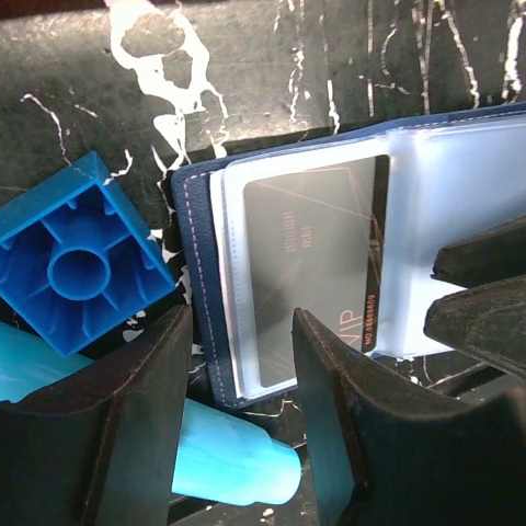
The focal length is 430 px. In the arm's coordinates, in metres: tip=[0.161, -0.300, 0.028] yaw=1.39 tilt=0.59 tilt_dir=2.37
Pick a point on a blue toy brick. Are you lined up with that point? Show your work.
Blue toy brick: pixel (68, 252)
Going straight down, the gripper lands at: (237, 313)
Error right in the picture ≈ -0.051 m
Error up in the picture ≈ 0.038 m
Picture right, in the arm's axes = (cos(yaw), sin(yaw)) = (cos(1.39), sin(1.39)) = (0.180, 0.984)
Picture up, in the arm's axes = (-sin(yaw), cos(yaw)) = (-0.984, 0.180)
Move = error right × picture right + error up × picture up = -0.051 × (0.180, 0.984) + 0.038 × (-0.984, 0.180) = (-0.047, -0.043) m
Goal = tip + move = (0.161, -0.300) + (-0.047, -0.043) = (0.114, -0.343) m
Length of the move = √((-0.047)² + (-0.043)²) = 0.064 m
Lined up (within 0.02 m)? 0.064 ≥ 0.02, so no
